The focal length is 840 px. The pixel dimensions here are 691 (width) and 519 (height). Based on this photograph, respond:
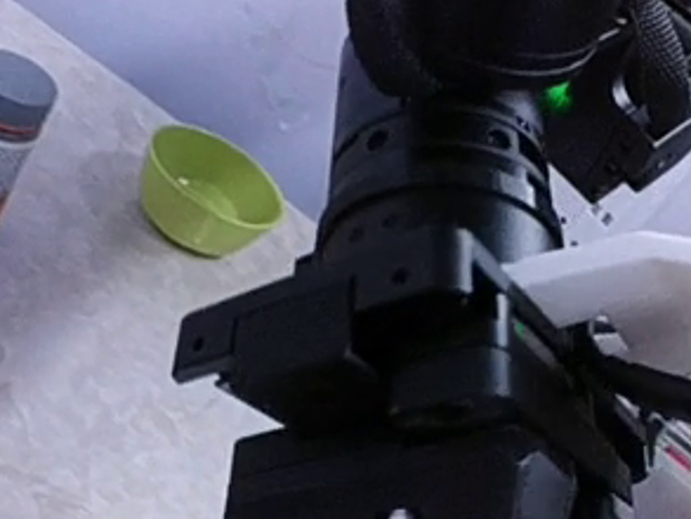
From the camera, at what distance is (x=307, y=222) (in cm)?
74.4

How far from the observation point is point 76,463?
0.39 m

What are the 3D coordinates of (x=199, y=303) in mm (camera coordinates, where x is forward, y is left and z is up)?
(555, 98, -29)

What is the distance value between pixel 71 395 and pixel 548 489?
1.127 ft

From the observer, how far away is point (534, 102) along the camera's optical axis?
7.99 inches

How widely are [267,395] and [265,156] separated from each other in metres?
0.70

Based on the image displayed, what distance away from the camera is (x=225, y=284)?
590 mm

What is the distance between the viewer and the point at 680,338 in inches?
5.51

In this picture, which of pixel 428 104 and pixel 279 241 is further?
pixel 279 241

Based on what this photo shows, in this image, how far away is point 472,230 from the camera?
0.17m

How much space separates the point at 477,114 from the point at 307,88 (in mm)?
621

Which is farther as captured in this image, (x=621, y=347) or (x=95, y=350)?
(x=95, y=350)

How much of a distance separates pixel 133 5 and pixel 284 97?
181 millimetres

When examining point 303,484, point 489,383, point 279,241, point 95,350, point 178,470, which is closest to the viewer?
point 489,383

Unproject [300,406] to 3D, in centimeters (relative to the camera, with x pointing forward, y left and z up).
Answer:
(14.5, 0.8, -2.6)

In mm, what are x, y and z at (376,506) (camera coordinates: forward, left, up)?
(137, -5, -42)

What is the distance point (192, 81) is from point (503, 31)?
679 mm

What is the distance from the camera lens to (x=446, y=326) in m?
0.13

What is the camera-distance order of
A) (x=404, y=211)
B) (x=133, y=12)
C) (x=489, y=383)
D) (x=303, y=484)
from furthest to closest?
(x=133, y=12) > (x=404, y=211) > (x=303, y=484) > (x=489, y=383)

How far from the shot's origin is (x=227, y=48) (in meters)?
0.79

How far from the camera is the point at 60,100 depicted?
641mm

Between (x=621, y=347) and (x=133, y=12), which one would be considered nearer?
(x=621, y=347)

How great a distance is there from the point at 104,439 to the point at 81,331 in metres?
0.08
